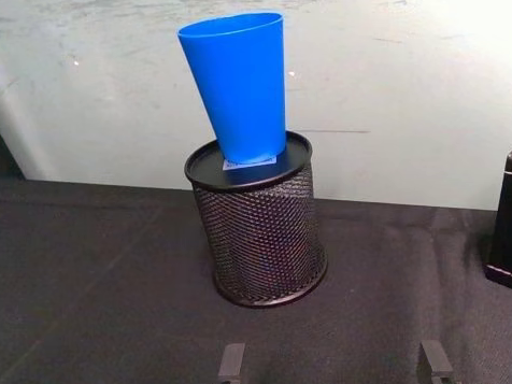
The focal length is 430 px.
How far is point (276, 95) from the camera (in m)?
0.255
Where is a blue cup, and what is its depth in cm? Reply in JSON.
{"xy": [233, 53], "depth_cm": 22.8}
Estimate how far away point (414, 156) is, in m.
0.631
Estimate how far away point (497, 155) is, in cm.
59.0
